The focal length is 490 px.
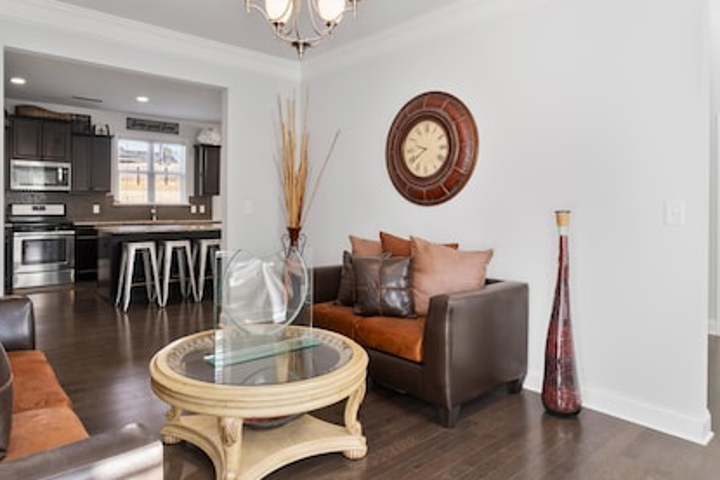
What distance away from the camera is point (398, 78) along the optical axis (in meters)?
4.04

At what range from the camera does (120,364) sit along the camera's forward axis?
3.50 meters

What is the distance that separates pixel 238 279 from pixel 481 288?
1.49 m

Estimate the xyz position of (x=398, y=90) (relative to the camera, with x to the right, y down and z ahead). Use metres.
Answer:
(0.31, -1.25, 4.04)

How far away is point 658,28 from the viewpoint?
2.69m

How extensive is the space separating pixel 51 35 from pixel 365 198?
2.79 meters

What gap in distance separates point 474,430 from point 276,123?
3.39 m

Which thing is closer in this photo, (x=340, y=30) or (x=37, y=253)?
(x=340, y=30)

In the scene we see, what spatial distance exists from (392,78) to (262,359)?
2.71 m

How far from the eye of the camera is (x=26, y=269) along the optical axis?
613cm

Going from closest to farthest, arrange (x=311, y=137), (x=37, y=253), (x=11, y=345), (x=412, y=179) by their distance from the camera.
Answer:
(x=11, y=345), (x=412, y=179), (x=311, y=137), (x=37, y=253)

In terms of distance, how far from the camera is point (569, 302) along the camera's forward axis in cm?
304

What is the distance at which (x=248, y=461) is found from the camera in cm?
208

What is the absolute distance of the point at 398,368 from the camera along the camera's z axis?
2.91 m

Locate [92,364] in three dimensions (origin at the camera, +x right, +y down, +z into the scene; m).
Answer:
(-1.92, 0.89, 3.46)

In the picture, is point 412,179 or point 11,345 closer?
point 11,345

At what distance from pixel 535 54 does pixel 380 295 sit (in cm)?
184

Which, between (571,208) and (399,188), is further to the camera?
(399,188)

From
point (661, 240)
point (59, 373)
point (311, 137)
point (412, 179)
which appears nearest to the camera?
point (661, 240)

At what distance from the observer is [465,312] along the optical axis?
2723 millimetres

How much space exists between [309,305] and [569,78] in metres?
2.09

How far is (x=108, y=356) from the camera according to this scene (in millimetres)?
3674

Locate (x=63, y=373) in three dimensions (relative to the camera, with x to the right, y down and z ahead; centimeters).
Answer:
(-202, 90, 328)
